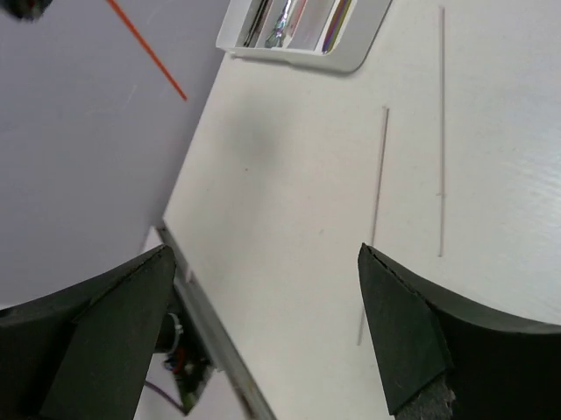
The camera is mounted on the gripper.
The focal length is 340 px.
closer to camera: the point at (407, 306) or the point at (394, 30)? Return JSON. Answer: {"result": "point at (407, 306)"}
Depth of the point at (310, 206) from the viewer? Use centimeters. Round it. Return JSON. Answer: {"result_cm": 40}
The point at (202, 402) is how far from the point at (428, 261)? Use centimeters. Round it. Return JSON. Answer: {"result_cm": 39}
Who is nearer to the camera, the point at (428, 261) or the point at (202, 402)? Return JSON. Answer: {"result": "point at (428, 261)"}
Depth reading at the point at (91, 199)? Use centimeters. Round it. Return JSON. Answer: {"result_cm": 71}
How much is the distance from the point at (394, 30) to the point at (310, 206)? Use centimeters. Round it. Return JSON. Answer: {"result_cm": 21}
